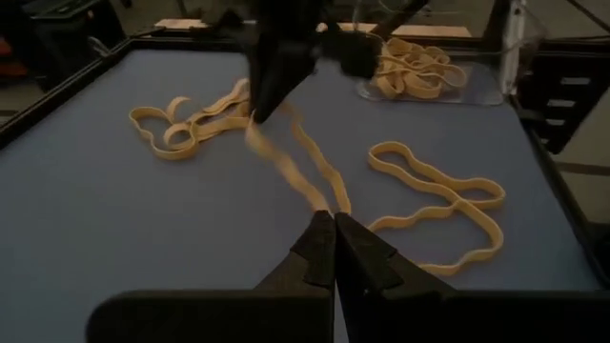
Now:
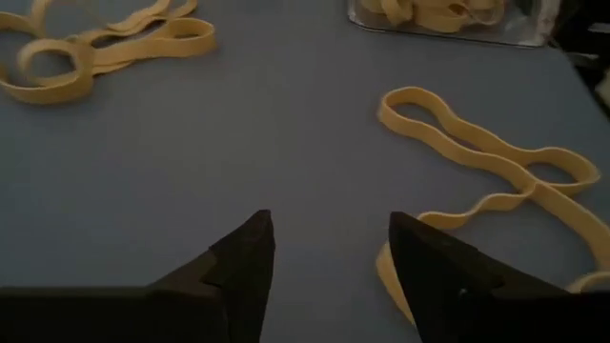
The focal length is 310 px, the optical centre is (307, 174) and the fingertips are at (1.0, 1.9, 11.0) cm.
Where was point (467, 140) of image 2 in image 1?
[425, 175]
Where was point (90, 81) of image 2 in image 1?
[197, 145]
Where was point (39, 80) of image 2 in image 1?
[173, 146]
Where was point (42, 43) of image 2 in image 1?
[175, 127]
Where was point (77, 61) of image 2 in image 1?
[192, 135]
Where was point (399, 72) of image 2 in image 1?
[388, 130]
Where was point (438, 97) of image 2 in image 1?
[407, 148]
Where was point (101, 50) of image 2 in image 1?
[202, 126]
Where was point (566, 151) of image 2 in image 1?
[486, 180]
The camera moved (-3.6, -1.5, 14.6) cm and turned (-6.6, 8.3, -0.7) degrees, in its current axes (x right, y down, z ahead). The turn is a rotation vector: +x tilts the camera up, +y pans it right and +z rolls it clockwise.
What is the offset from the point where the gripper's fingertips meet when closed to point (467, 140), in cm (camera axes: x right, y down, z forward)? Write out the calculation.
In image 1: (425, 175)
Lens distortion: small
Without the rotation = (425, 175) rotated by (6.6, -8.3, 0.7) degrees = (377, 141)
Disparity in x = 377 - 467 = -90 px
Pixels from centre = 377 - 307 = 70 px
Depth = (focal length * move right - pixels from centre * move ahead) / disparity = (310 * (-3.6) - 70 * 14.6) / (-90) = (-1116 - 1022) / (-90) = -2138 / (-90) = 23.8 cm
Right of the camera = (x - centre x) * depth / focal length = (467 - 307) * 23.8 / 310 = 12.3 cm
Down from the camera = (y - centre y) * depth / focal length = (140 - 174) * 23.8 / 310 = -2.6 cm
From the fingertips = (right, down, depth) - fingertips = (12.3, -2.6, 23.8) - (1.0, 1.9, 11.0) = (11.3, -4.5, 12.8) cm
Would the fingertips close on that exact spot? no
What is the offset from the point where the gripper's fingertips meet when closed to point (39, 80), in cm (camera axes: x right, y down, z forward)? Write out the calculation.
In image 1: (173, 146)
Lens distortion: small
Without the rotation = (173, 146) rotated by (6.6, -8.3, 0.7) degrees = (113, 104)
Disparity in x = 113 - 39 = 74 px
Pixels from centre = 113 - 307 = -194 px
Depth = (focal length * move right - pixels from centre * move ahead) / disparity = (310 * (-3.6) - (-194) * 14.6) / 74 = (-1116 - (-2832.4)) / 74 = 1716.4 / 74 = 23.2 cm
Right of the camera ~ -20.3 cm
Down from the camera ~ -7.1 cm
From the fingertips = (right, down, depth) - fingertips = (-20.3, -7.1, 23.2) - (1.0, 1.9, 11.0) = (-21.3, -9.0, 12.2) cm
Would the fingertips close on that exact spot? no
